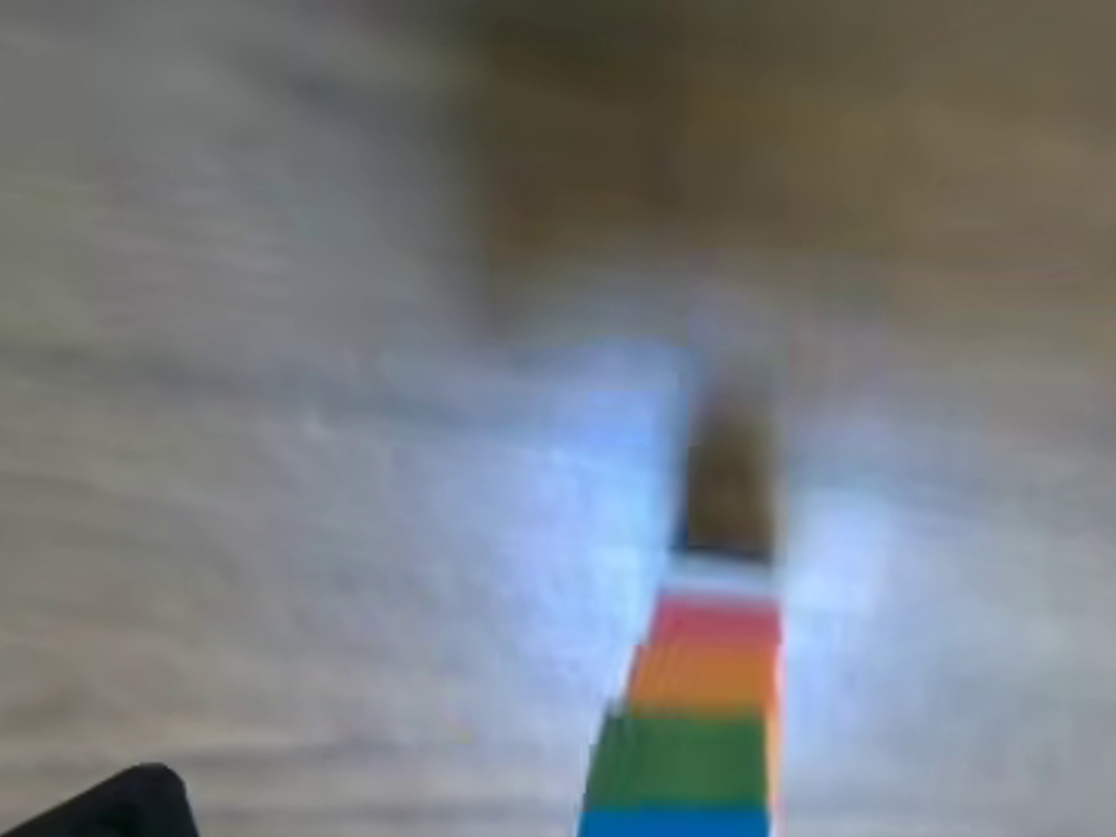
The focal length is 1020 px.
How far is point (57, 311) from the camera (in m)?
0.225
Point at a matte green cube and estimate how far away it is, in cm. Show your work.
Pixel: (671, 761)
Edges: (593, 759), (764, 759)
Size in pixels = 764 - 593 = 171 px
Actual size ~ 2.4 cm
Distance from the camera = focal length * actual size / size in pixels = 1020 * 2.4 / 171 = 14.3 cm
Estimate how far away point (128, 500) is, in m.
0.238
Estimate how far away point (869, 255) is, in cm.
21.2
